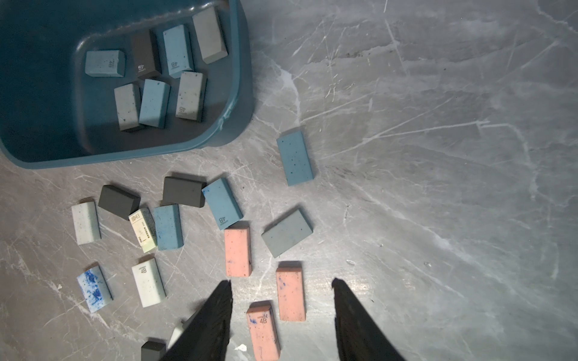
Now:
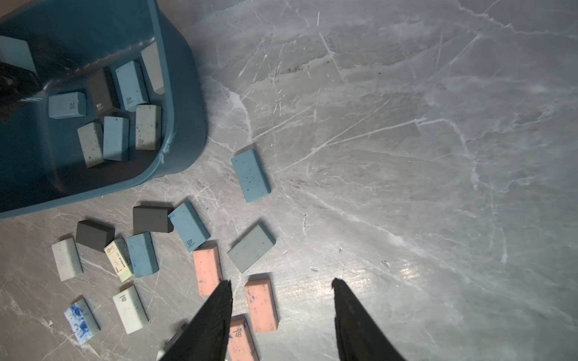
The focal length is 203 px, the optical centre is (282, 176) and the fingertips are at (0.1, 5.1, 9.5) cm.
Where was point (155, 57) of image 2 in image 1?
[211, 22]
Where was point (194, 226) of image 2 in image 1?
[228, 204]
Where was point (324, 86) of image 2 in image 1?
[383, 75]
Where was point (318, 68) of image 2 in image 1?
[379, 57]
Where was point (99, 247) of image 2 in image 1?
[123, 214]
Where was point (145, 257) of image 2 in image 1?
[172, 230]
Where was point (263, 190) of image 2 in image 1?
[307, 175]
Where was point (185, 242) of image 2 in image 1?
[217, 219]
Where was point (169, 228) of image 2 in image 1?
[201, 203]
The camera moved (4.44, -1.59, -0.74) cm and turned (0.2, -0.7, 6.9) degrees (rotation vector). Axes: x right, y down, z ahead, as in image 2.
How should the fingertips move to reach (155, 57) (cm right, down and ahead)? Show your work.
Match in image 1: (211, 22)
Lens distortion: small
With the camera's turn undone = (211, 22) rotated by (-0.2, 0.7, -6.9) degrees = (196, 33)
Parallax in x = 196 − 155 = 41 px
Pixels from centre = 196 − 282 = -86 px
Depth = (focal length × move right − pixels from centre × move ahead) ÷ parallax = (203 × 4.44 − (-86) × (-0.74)) ÷ 41 = (901.32 − 63.64) ÷ 41 = 837.68 ÷ 41 = 20.4 cm
Right of the camera ≈ -12.8 cm
Down from the camera ≈ -11.2 cm
From the fingertips = (right, down, depth) − fingertips = (-12.8, -11.2, 20.4) − (0.1, 5.1, 9.5) = (-12.9, -16.3, 10.9) cm
Between the fingers? no
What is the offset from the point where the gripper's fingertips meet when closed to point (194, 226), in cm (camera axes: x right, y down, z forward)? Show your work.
Match in image 1: (228, 204)
Lens distortion: small
With the camera's turn undone = (228, 204) rotated by (-0.2, 0.7, -6.9) degrees = (234, 211)
Parallax in x = 234 − 194 = 40 px
Pixels from centre = 234 − 282 = -48 px
Depth = (focal length × move right − pixels from centre × move ahead) ÷ parallax = (203 × 4.44 − (-48) × (-0.74)) ÷ 40 = (901.32 − 35.52) ÷ 40 = 865.8 ÷ 40 = 21.6 cm
Right of the camera ≈ -9.4 cm
Down from the camera ≈ 5.0 cm
From the fingertips = (right, down, depth) − fingertips = (-9.4, 5.0, 21.6) − (0.1, 5.1, 9.5) = (-9.5, -0.1, 12.1) cm
Between the fingers? no
